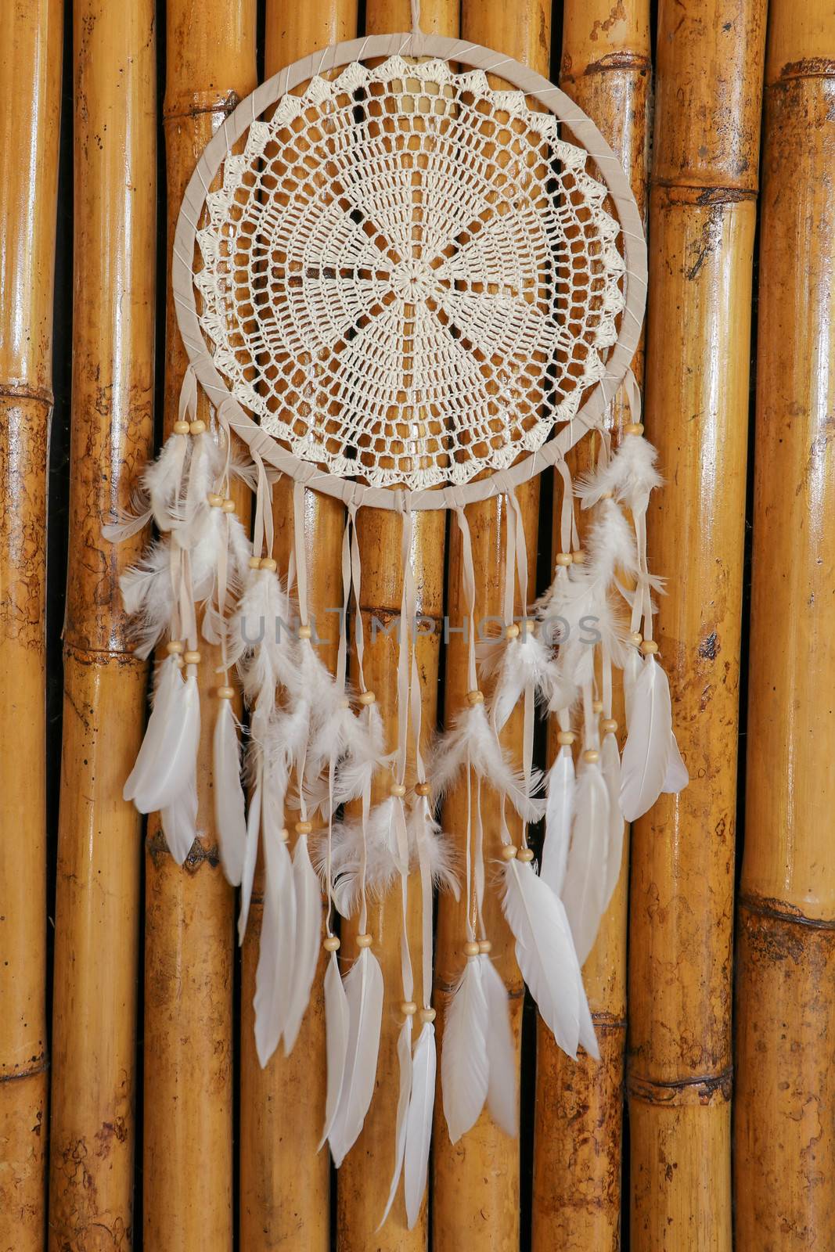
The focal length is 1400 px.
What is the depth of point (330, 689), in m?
0.949
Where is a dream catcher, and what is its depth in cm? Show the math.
Pixel: (408, 397)
Opposite edges: (400, 37), (417, 1212)
Apparent size = √((417 - 400)² + (1212 - 37)²) = 1175 px
True size ≈ 79.2 cm
Distance from the camera = focal length · true size / apparent size = 1400 · 79.2 / 1175 = 94.4 cm
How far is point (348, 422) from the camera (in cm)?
94.6
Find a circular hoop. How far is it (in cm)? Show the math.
Pixel: (547, 103)
Opposite edges: (340, 43), (480, 498)
Apparent size = √((480 - 340)² + (498 - 43)²) = 476 px
True size ≈ 31.9 cm
Distance from the camera = focal length · true size / apparent size = 1400 · 31.9 / 476 = 93.8 cm
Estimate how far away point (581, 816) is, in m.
0.943
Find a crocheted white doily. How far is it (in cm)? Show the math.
Pixel: (408, 275)
Opposite edges: (262, 122), (551, 429)
Apparent size = √((551 - 262)² + (429 - 122)²) = 422 px
True size ≈ 28.5 cm
Distance from the camera = focal length · true size / apparent size = 1400 · 28.5 / 422 = 94.5 cm
